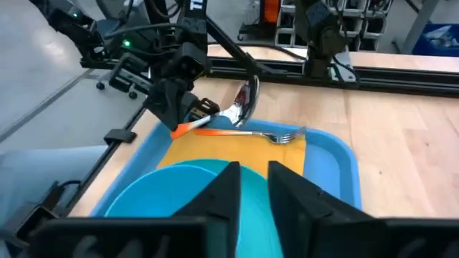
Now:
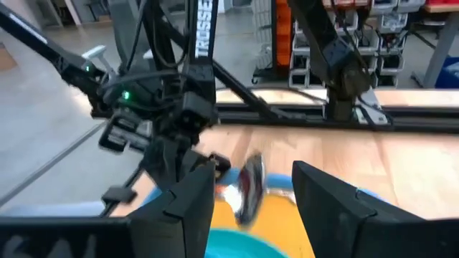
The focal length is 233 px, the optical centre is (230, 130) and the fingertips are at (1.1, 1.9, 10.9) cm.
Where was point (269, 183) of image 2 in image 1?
[251, 127]
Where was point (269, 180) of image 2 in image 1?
[251, 124]
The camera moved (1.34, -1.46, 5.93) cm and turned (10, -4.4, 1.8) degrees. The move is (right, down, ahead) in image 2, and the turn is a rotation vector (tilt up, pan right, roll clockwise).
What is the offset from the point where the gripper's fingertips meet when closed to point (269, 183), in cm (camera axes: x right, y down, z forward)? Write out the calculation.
In image 1: (251, 127)
Lens distortion: small
Without the rotation = (251, 127) rotated by (-10, 4.4, -1.8) degrees = (270, 167)
Parallax in y = 167 - 183 = -16 px
Pixels from centre = 167 - 130 = 37 px
Depth = (focal length × move down - pixels from centre × move ahead) / parallax = (233 × (-1.46) - 37 × 5.93) / (-16) = (-340.18 - 219.41) / (-16) = -559.59 / (-16) = 35.0 cm
Right of the camera = (x - centre x) × depth / focal length = (269 - 230) × 35.0 / 233 = 5.9 cm
Down from the camera = (y - centre y) × depth / focal length = (183 - 130) × 35.0 / 233 = 8.0 cm
Offset = (right, down, depth) - fingertips = (5.9, 8.0, 35.0) - (1.1, 1.9, 10.9) = (4.8, 6.1, 24.1) cm
Is that point where the fingertips would close? no
